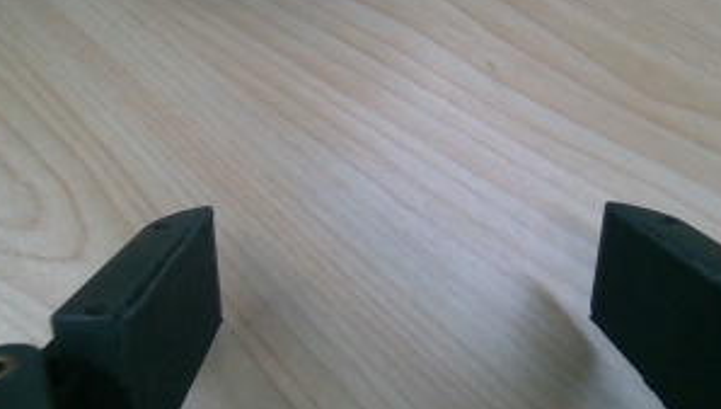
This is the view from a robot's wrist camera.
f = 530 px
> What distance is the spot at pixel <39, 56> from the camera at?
I'd estimate 141 millimetres.
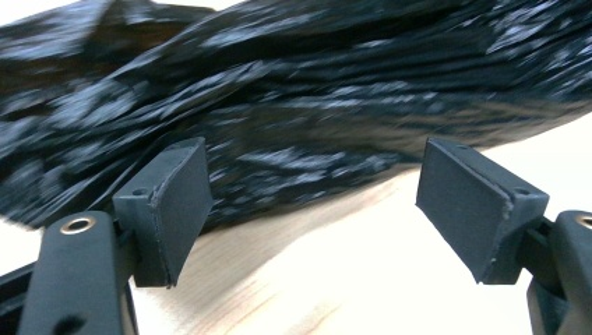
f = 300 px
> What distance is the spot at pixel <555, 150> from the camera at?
I'd estimate 143 millimetres.
